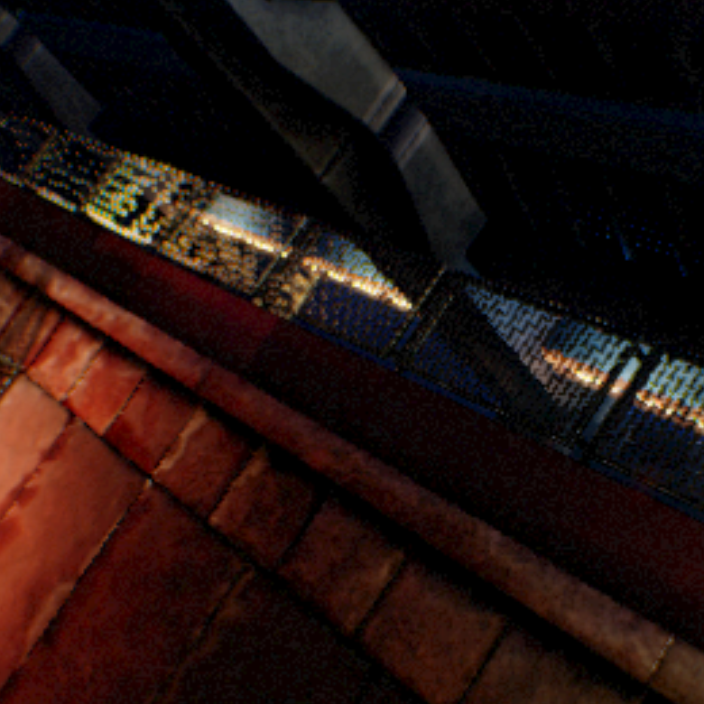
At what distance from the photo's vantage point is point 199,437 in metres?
9.70

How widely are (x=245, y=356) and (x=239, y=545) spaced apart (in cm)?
259

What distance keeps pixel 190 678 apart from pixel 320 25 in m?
16.8

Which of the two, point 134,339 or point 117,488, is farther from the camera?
point 134,339

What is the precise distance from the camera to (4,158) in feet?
262

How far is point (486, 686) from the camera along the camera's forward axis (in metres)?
6.21

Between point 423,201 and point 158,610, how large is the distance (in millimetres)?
17678

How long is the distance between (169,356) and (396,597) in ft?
15.2

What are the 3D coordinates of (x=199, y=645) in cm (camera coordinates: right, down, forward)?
(-143, 285, 816)

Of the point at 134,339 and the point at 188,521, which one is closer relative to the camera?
the point at 188,521

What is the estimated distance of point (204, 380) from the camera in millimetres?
9903

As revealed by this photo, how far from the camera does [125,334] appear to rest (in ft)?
37.0

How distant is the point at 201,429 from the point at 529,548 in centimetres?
428

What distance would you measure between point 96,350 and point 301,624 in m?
5.60

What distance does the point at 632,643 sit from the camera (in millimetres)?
5577

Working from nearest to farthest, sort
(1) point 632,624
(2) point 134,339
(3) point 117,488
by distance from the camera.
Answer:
(1) point 632,624
(3) point 117,488
(2) point 134,339

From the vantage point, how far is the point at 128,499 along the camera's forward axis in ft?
32.5

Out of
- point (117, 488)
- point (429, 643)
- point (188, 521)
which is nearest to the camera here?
point (429, 643)

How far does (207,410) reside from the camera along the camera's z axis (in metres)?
9.86

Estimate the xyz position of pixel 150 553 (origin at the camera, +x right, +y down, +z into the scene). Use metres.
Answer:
(-2.08, 2.20, 9.22)

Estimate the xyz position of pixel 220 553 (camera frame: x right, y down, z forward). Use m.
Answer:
(-1.28, 2.07, 8.64)

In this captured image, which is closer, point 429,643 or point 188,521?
point 429,643

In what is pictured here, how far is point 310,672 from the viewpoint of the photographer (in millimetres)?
7264
